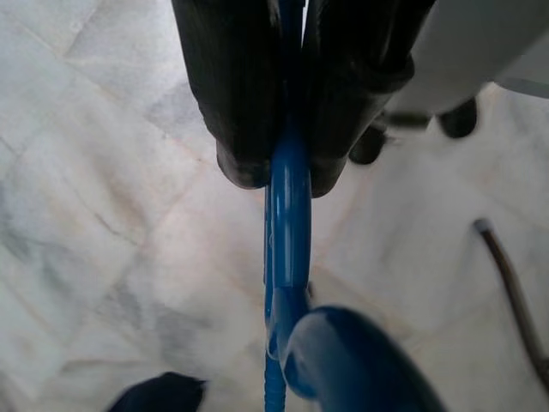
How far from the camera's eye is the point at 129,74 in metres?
0.61

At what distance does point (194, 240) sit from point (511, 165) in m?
0.58

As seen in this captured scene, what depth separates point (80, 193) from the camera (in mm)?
630

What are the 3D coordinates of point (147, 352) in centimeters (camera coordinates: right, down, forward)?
(-24.0, 26.7, 64.4)

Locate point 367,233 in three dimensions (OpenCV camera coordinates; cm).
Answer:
(16.6, 3.9, 61.5)

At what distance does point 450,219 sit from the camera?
60.9cm

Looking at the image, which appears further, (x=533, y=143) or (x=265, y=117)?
(x=533, y=143)

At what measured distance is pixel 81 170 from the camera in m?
0.63

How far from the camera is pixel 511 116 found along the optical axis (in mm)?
596

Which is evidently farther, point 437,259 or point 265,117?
point 437,259

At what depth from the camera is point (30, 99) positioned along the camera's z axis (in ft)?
2.03

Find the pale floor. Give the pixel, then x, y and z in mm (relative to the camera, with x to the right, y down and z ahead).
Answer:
[103, 172], at (-315, -71, 626)

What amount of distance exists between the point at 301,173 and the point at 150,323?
653 mm

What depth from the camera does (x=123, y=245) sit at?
2.081 feet

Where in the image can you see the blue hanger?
(290, 250)

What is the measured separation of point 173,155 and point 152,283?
0.24m

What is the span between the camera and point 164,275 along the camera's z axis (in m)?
0.64

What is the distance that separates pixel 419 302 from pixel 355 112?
0.64 m
